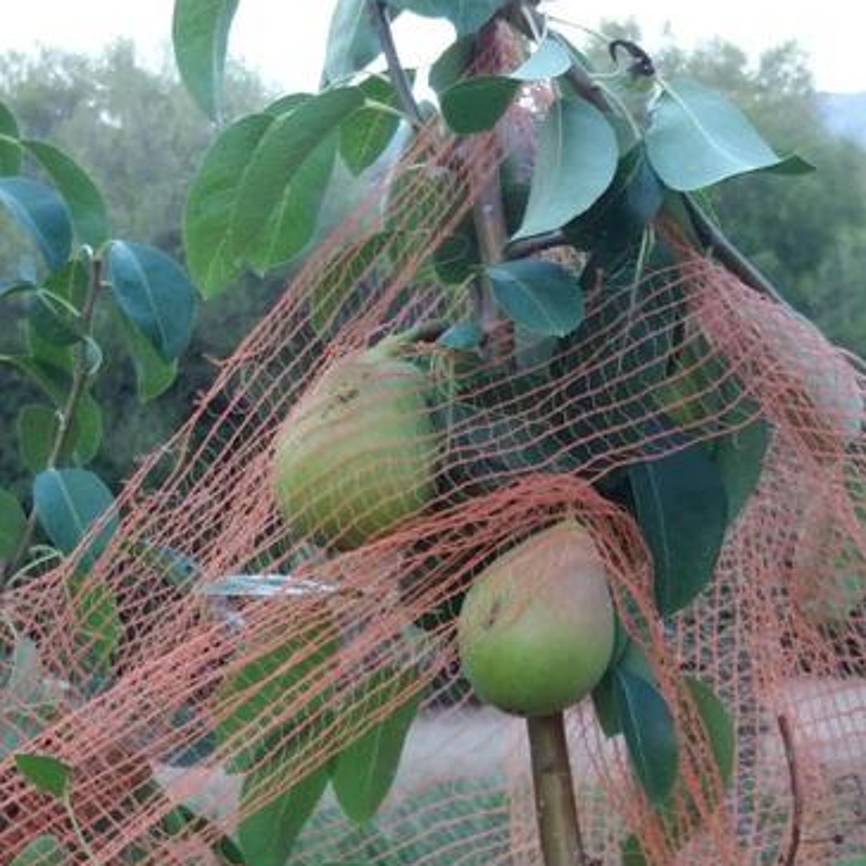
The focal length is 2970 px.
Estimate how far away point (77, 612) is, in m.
1.212
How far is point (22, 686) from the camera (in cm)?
122.9
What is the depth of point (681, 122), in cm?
111.3
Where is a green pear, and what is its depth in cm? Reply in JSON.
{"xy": [358, 450], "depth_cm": 111.8}
